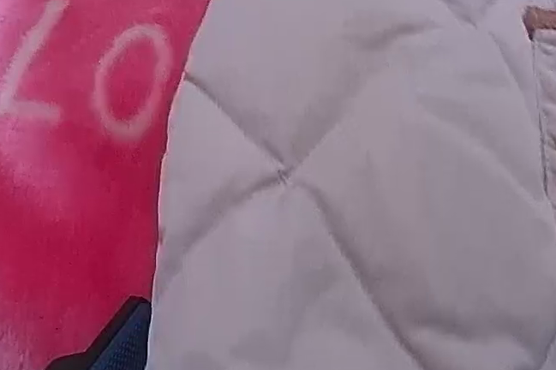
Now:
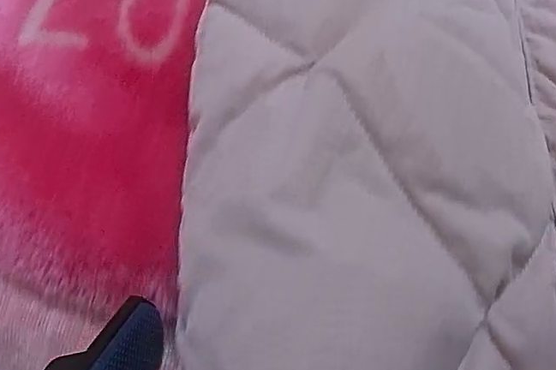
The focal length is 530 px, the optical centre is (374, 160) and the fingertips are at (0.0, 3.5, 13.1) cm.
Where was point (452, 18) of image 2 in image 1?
[458, 100]
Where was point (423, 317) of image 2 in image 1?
out of view
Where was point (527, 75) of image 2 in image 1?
[542, 157]
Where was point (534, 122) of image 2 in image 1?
[547, 222]
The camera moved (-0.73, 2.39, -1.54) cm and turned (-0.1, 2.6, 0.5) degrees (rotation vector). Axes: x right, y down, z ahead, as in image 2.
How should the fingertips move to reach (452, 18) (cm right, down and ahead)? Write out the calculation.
Same point in image 1: (458, 100)
Lens distortion: small
Corrected for the turn = (458, 100) rotated by (0.1, -2.6, -0.5) degrees = (433, 99)
Disparity in y = 99 - 18 = 81 px
Pixels from centre = 99 - 160 = -61 px
Depth = (focal length · move down - pixels from centre · move ahead) / disparity = (530 · 2.39 - (-61) · (-1.54)) / 81 = (1266.7 - 93.94) / 81 = 1172.76 / 81 = 14.5 cm
Right of the camera ≈ 2.2 cm
Down from the camera ≈ -4.1 cm
From the fingertips = (right, down, depth) - fingertips = (2.2, -4.1, 14.5) - (0.0, 3.5, 13.1) = (2.2, -7.6, 1.4) cm
Between the fingers? no
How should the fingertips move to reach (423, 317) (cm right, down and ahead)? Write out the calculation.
Same point in image 1: out of view, so can't triangulate
Estimated depth ≈ 9.3 cm
Right of the camera = (x - centre x) · depth / focal length = (423 - 374) · 9.3 / 530 = 0.9 cm
Down from the camera = (y - centre y) · depth / focal length = (317 - 160) · 9.3 / 530 = 2.8 cm
From the fingertips = (right, down, depth) - fingertips = (0.9, 2.8, 9.3) - (0.0, 3.5, 13.1) = (0.9, -0.7, -3.8) cm
Between the fingers? maybe
